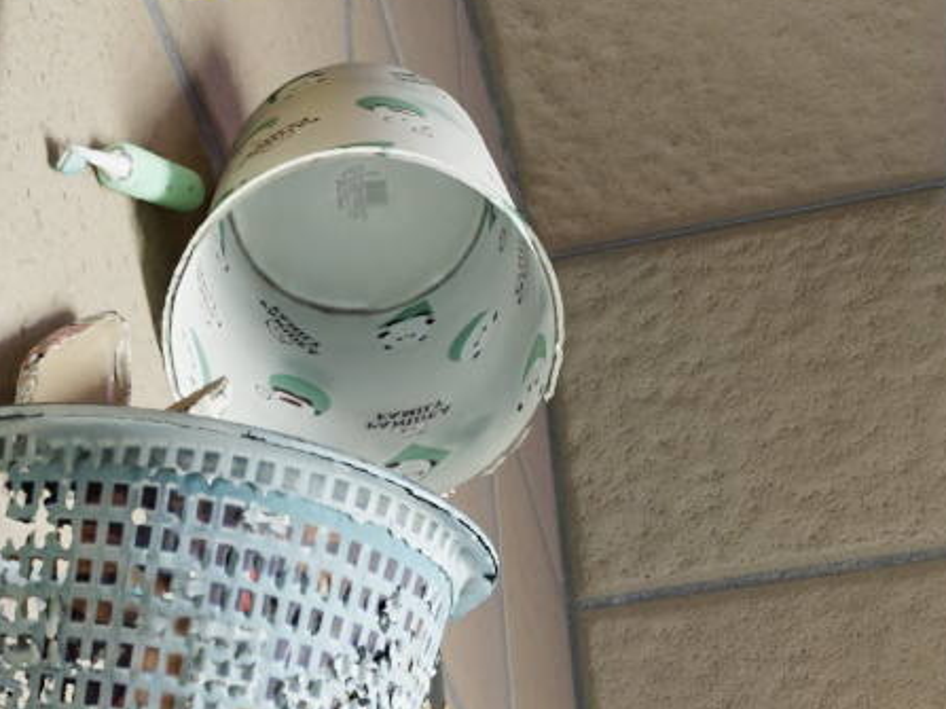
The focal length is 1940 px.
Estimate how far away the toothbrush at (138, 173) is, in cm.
107.4
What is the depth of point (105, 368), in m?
0.87
